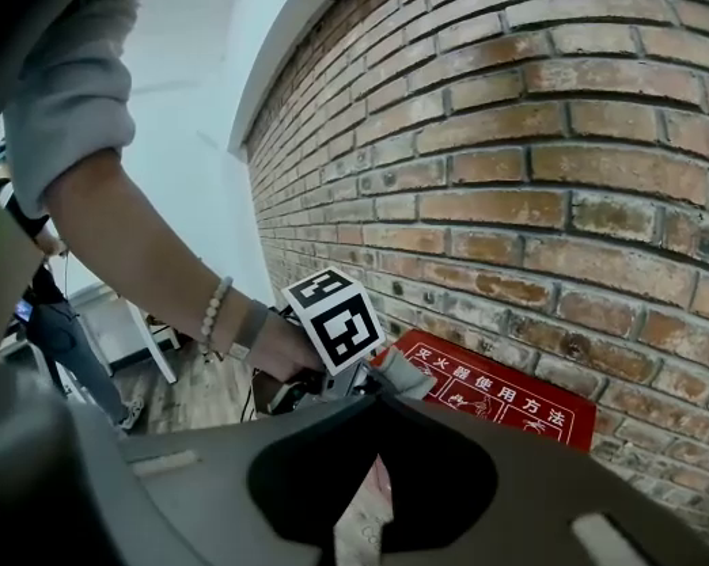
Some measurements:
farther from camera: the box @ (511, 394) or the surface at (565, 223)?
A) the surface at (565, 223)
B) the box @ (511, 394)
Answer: B
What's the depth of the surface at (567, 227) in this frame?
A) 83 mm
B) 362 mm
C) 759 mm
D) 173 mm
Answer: D
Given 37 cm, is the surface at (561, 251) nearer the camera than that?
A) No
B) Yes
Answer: B
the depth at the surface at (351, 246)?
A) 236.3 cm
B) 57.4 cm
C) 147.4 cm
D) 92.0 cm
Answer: B
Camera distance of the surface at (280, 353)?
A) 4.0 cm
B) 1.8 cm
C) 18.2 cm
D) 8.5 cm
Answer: C
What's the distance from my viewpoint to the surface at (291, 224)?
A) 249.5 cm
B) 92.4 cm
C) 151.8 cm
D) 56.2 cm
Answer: B
